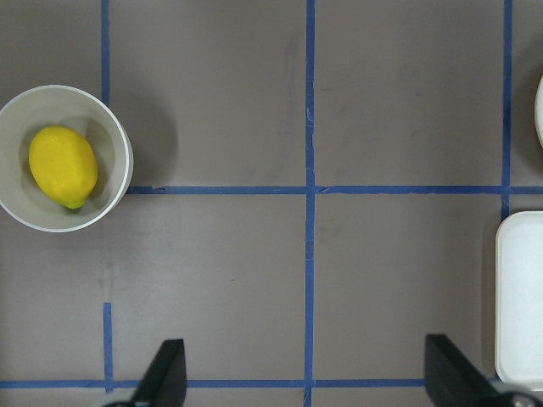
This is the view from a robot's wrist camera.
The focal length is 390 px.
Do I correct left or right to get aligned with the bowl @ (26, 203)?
Left.
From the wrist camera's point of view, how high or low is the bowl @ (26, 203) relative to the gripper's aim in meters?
Up 0.030 m.
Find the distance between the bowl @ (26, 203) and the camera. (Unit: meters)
Roughly 0.429 m.
